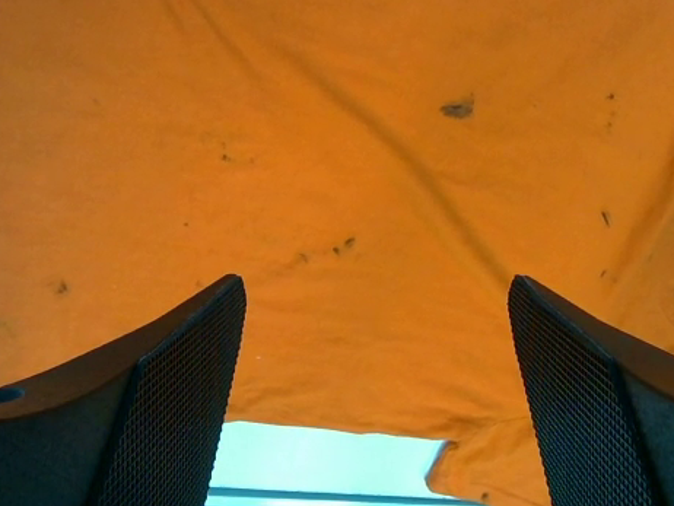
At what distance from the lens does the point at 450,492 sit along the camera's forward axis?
19.42 inches

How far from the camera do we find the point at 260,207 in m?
0.345

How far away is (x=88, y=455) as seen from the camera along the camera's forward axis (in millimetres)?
76

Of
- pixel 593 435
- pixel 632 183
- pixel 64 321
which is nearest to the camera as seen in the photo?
pixel 593 435

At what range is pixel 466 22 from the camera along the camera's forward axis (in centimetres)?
31.6

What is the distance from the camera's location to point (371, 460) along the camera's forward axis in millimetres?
464

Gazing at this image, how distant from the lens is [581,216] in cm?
39.3

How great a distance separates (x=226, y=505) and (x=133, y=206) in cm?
25.2

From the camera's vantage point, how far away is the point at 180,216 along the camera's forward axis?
1.110 feet

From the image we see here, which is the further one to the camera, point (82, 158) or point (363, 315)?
point (363, 315)

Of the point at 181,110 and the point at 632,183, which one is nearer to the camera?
the point at 181,110

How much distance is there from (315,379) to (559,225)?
0.670 feet

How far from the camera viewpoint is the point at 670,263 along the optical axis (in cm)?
42.7

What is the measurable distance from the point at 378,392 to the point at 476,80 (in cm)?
23.5

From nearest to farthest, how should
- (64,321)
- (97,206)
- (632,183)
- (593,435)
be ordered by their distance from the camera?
(593,435) → (97,206) → (64,321) → (632,183)

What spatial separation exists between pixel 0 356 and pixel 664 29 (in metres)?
0.454

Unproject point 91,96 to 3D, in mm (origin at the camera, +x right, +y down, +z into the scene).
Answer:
(-125, -80, 299)

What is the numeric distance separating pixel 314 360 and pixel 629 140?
0.868ft

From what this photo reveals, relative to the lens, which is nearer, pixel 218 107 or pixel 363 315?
pixel 218 107

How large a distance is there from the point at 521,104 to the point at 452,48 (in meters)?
0.059

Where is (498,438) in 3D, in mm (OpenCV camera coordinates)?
(135, 154, 475)

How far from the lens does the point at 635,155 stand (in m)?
0.377

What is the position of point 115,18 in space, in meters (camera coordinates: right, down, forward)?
(-0.109, -0.116, 0.284)
